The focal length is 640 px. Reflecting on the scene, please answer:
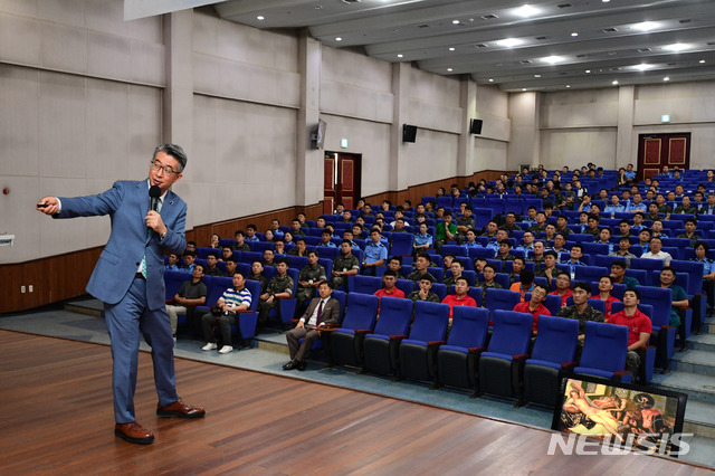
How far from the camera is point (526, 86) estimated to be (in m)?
18.7

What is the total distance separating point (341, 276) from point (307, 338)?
79.3 inches

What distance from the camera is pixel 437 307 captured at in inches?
231

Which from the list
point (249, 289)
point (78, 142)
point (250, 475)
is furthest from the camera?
point (78, 142)

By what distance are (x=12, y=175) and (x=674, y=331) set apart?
8.06 m

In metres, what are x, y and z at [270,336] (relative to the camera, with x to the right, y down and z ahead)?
(-0.99, 1.13, 7.34)

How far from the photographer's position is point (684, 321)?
616cm

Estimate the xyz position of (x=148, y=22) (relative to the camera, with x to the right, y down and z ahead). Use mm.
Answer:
(-3296, -3384, 10086)

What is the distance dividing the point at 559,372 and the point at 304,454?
9.27 ft

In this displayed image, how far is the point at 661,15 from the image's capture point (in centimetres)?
1079

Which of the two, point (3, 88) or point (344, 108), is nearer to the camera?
point (3, 88)

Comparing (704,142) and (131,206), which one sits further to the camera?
(704,142)

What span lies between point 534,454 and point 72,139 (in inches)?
328

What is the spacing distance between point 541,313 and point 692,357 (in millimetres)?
1562

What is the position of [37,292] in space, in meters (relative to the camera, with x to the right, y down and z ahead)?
(-4.40, 0.74, 8.80)

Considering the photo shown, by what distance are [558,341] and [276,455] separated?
320cm

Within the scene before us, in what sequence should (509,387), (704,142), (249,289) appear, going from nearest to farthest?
(509,387) → (249,289) → (704,142)

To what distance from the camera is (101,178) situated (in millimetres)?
9625

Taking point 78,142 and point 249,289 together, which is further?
point 78,142

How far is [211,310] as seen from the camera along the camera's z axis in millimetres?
7066

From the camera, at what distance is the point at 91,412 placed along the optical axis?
10.5 ft

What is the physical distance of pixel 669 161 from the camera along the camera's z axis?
1812 centimetres

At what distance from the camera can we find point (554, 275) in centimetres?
693
